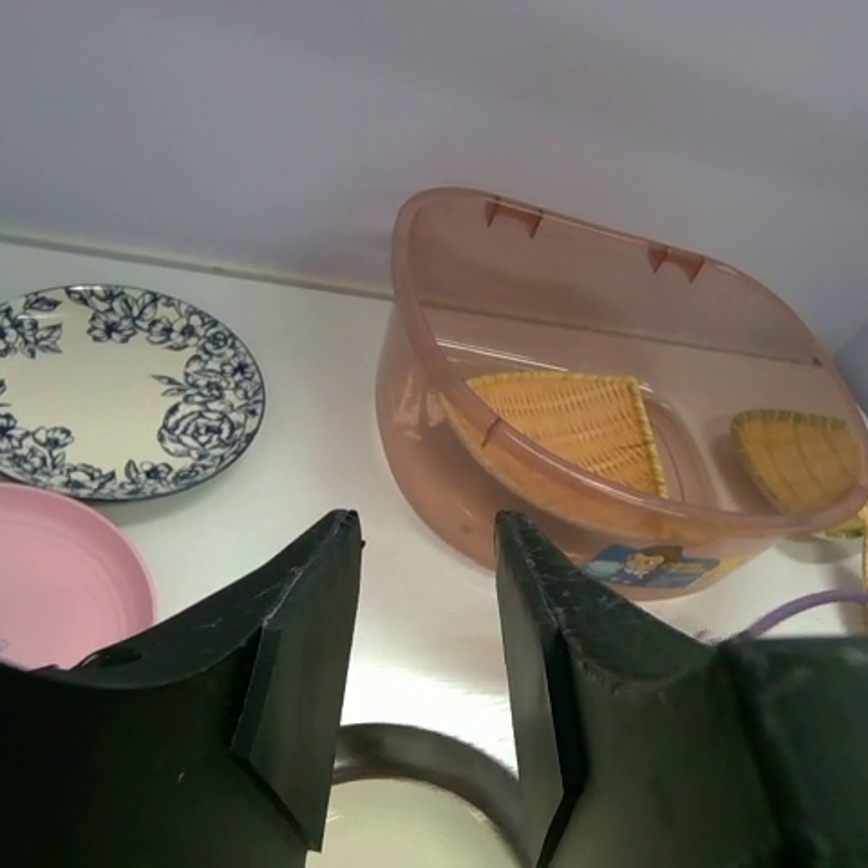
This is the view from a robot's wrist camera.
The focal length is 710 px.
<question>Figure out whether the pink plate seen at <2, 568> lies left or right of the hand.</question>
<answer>left</answer>
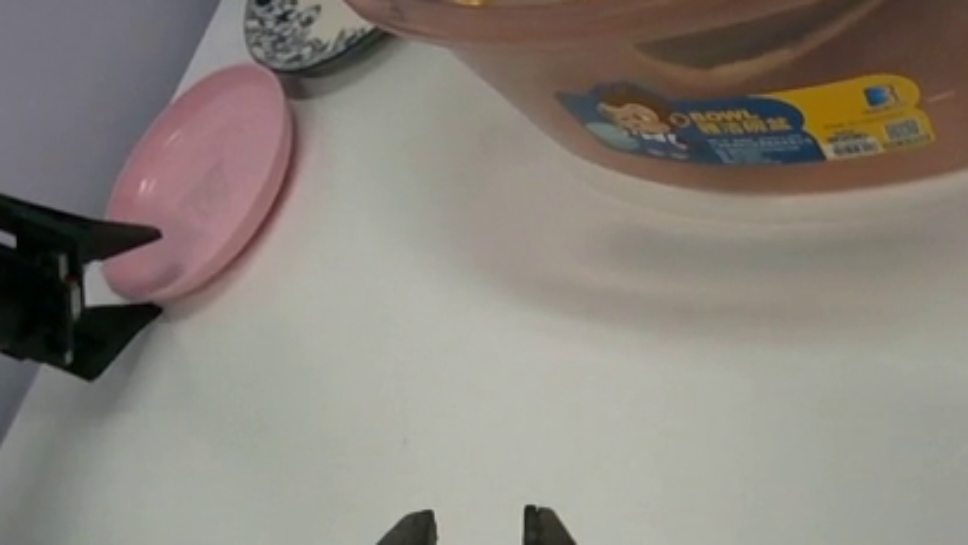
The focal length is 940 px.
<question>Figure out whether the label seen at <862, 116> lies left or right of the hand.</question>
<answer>right</answer>
